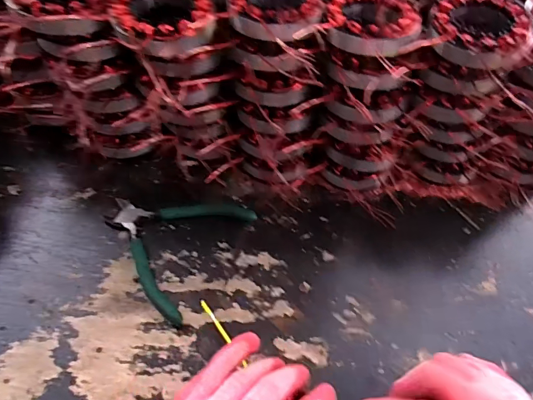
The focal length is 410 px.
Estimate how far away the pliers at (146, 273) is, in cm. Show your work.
Opposite edges: (252, 210), (172, 326)
Real size across the line of sight: about 14.1 cm
Apparent size = sqrt((252 - 172)^2 + (326 - 210)^2) = 141 px
Distance from the camera = focal length * real size / apparent size = 410 * 14.1 / 141 = 41.0 cm
